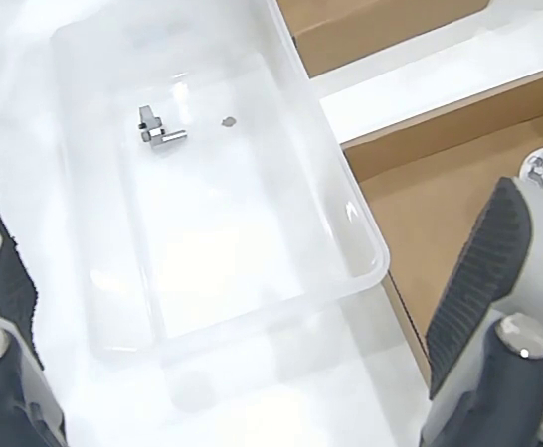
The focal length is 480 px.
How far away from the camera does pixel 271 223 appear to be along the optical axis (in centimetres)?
41.3

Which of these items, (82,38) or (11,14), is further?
(11,14)

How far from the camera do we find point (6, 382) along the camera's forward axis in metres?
0.07

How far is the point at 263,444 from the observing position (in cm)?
36.6

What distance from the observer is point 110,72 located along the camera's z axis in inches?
18.58

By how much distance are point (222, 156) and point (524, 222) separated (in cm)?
36.7

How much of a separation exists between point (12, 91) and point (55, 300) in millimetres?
233

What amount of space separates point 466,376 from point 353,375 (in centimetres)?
30.6

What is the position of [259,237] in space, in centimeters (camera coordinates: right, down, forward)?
(-1.3, 1.5, 41.0)

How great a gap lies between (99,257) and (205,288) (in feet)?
0.32

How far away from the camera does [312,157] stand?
1.384ft

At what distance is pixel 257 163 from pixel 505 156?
0.21 m

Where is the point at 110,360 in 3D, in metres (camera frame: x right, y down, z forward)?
(-0.130, 0.111, 0.395)

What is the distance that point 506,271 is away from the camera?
8.5 centimetres

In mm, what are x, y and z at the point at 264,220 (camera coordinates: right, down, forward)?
(-9, 1, 415)

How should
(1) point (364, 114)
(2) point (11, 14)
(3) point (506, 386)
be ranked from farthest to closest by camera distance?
(2) point (11, 14)
(1) point (364, 114)
(3) point (506, 386)

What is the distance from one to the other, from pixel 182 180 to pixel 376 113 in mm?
188

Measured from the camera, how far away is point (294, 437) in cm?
36.5

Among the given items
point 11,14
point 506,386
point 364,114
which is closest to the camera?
point 506,386

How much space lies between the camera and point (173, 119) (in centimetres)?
45.5

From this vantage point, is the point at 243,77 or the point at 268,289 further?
the point at 243,77

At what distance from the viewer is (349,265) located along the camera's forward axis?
0.39m
